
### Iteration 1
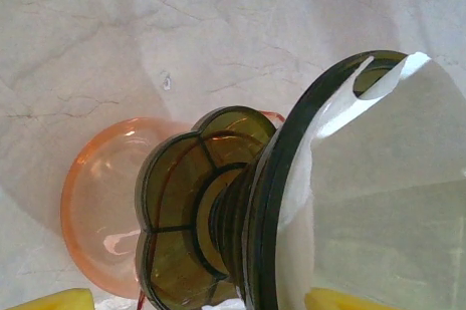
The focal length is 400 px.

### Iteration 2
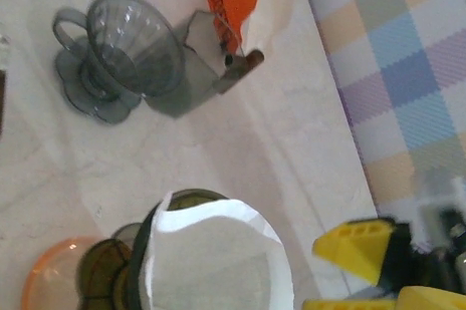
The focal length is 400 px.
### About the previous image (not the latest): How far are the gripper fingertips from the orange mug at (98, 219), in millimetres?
144


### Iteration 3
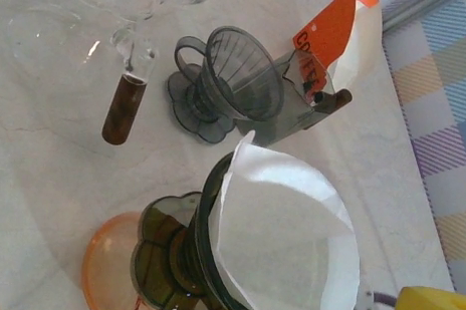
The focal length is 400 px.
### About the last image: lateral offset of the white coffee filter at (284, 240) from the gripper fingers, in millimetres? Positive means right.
45


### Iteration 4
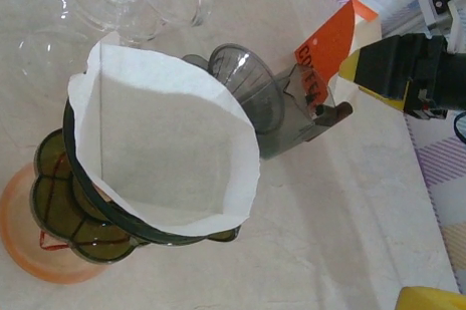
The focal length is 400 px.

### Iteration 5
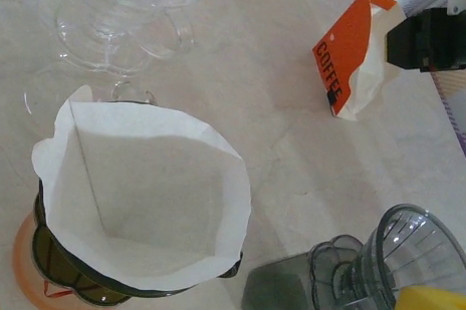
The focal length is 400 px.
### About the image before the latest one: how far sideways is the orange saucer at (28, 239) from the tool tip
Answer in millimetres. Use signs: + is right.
-125


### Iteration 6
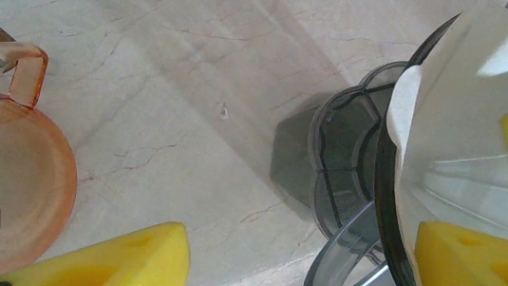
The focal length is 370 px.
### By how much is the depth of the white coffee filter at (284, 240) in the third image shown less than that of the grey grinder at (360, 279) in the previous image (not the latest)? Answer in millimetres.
83

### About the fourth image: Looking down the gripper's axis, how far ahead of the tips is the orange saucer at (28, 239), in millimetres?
174

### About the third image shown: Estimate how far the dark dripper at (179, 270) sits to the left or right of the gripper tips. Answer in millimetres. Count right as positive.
-9

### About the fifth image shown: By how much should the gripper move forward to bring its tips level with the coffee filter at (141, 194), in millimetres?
137

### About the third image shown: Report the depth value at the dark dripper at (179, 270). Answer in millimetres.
234

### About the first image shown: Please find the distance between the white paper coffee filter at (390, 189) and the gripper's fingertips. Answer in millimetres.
74

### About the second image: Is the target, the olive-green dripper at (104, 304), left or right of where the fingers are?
left

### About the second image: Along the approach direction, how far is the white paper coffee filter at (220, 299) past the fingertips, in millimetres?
108

